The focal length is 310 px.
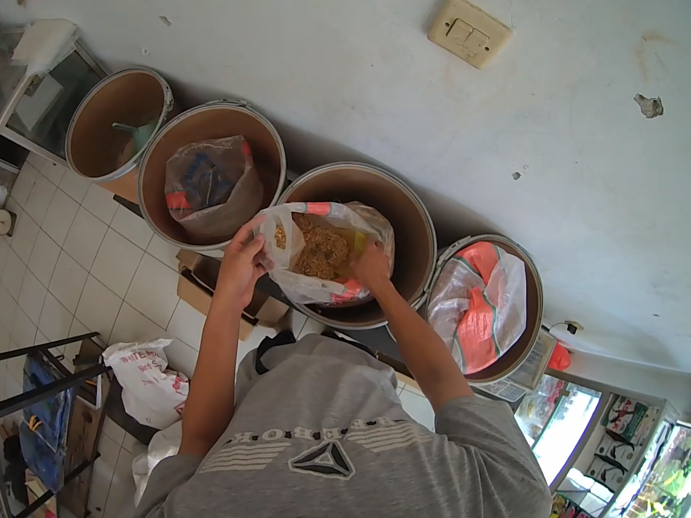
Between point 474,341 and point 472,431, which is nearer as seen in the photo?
point 472,431

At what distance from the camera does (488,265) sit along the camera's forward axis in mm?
651

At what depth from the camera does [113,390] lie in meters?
1.098

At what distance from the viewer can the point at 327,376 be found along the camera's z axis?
1.270 ft

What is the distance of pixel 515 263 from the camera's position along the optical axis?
26.46 inches

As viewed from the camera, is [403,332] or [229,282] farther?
[403,332]

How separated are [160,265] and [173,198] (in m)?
0.832

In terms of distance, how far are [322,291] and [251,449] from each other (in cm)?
37.4

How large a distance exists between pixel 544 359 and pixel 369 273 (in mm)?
981

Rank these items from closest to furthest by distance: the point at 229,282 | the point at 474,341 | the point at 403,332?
1. the point at 229,282
2. the point at 403,332
3. the point at 474,341

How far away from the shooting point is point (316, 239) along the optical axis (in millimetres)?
833

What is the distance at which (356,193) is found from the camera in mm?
793

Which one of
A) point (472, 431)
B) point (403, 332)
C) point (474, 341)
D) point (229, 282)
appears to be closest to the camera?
point (472, 431)

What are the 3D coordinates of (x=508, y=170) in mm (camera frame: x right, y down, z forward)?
(291, -152, 473)

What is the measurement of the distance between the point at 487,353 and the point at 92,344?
1756mm

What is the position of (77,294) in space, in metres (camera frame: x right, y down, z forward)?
(-1.535, 0.229, 1.265)

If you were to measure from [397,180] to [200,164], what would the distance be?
58.3 centimetres

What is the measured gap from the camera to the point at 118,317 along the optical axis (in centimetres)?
128.4

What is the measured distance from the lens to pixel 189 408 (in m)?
0.365

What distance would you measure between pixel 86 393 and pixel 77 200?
3.764 ft

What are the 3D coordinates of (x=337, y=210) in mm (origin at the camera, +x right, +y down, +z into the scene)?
(-18, -107, 677)

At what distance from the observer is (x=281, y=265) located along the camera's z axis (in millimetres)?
509
